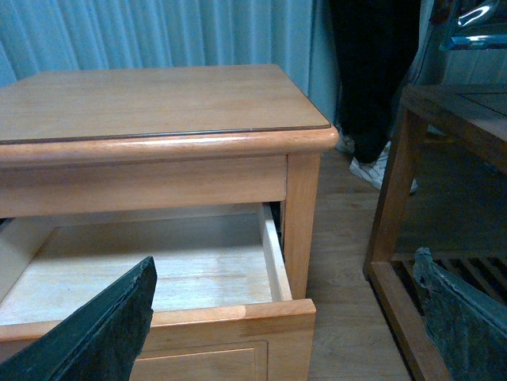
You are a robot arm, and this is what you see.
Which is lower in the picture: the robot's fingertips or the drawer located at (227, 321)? The drawer located at (227, 321).
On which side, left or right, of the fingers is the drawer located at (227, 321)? Left.
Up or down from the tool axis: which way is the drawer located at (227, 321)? Down.
